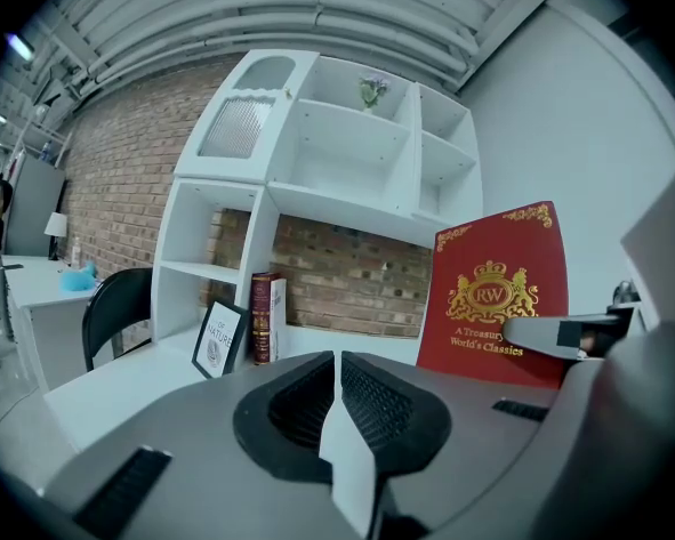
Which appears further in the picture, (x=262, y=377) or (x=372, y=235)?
(x=372, y=235)

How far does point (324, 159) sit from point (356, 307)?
671 mm

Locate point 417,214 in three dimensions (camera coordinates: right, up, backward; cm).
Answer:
(22.7, 15.8, -45.1)

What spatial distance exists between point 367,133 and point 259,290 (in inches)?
25.04

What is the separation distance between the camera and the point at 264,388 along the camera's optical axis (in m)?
0.061

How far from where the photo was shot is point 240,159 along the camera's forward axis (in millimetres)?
377

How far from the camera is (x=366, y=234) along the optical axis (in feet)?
2.501

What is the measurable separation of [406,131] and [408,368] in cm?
67.6

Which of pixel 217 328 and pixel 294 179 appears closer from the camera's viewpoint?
pixel 217 328

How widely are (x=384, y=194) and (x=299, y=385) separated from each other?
72.3 cm

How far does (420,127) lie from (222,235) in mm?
883

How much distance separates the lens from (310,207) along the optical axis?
1.732ft

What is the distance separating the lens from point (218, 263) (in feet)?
2.168

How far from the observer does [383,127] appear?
1.553 feet

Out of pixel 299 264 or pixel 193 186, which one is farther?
pixel 299 264

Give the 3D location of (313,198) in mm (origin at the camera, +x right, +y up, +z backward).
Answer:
(-66, 198, -449)

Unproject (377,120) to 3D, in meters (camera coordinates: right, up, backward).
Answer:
(0.134, 0.490, -0.450)

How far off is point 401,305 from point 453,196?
54.4cm

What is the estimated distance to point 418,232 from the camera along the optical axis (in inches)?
22.43

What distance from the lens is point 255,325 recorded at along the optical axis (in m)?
0.453

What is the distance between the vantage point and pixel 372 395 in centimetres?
7.6

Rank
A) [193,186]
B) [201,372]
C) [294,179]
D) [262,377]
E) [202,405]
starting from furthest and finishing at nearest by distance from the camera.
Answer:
1. [294,179]
2. [193,186]
3. [201,372]
4. [262,377]
5. [202,405]

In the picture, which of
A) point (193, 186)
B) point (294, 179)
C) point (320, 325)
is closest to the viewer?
point (193, 186)
